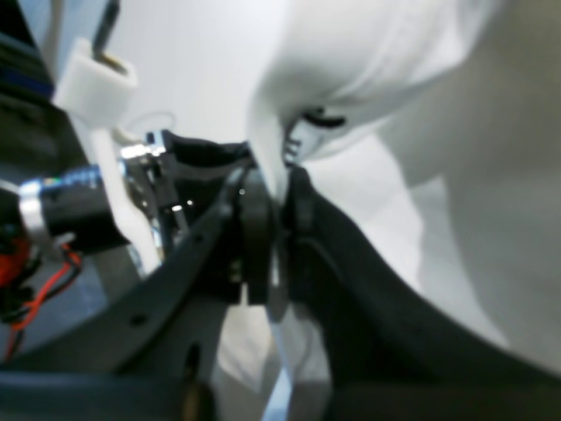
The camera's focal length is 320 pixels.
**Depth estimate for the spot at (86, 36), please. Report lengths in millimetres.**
457 millimetres or so.

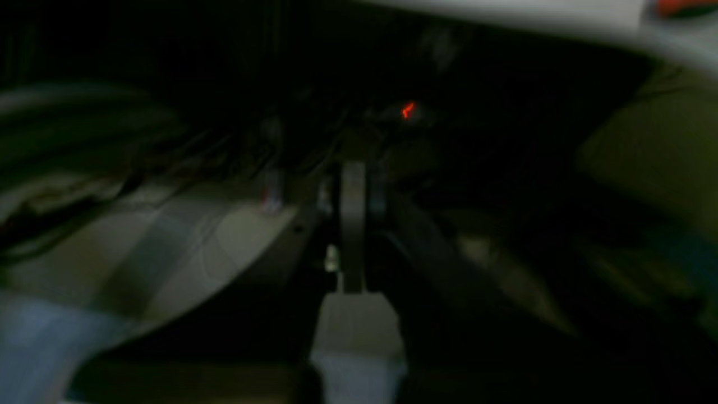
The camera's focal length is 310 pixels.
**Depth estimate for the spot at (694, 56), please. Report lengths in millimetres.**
178 millimetres or so.

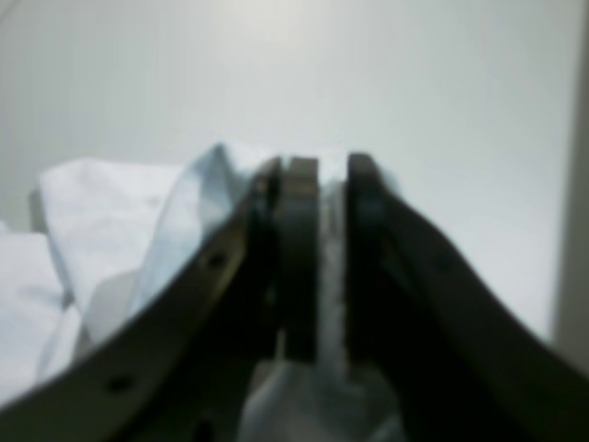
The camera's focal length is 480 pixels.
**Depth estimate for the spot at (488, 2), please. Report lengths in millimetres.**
393 millimetres or so.

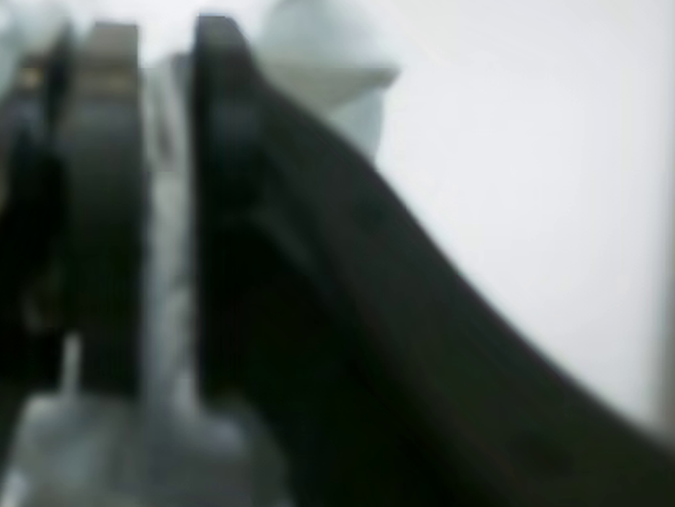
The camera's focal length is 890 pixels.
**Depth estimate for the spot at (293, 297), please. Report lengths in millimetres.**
84 millimetres or so.

